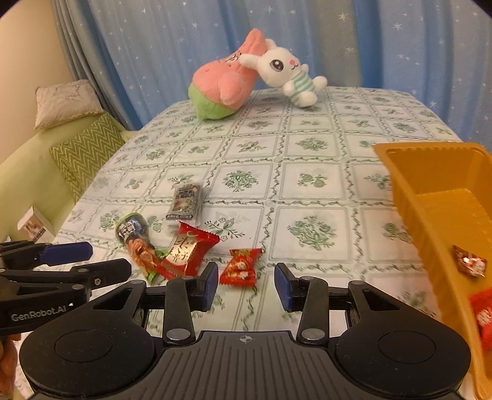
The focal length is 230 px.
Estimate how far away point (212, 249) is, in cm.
24.5
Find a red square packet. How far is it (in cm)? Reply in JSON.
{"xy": [188, 252], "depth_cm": 21.3}
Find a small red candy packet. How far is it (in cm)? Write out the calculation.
Location: (241, 268)
Endpoints: (236, 286), (244, 248)
Apparent size = sqrt((244 - 236)^2 + (286 - 248)^2) = 39 px
Actual size ≈ 3.7 cm
Distance = focal length * actual size / apparent size = 230 * 3.7 / 39 = 21.8 cm
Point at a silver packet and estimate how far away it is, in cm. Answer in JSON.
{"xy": [186, 202], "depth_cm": 27.7}
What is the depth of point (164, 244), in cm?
26.2
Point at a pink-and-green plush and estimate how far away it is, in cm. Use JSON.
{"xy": [224, 86], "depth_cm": 39.4}
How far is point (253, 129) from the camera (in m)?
0.417
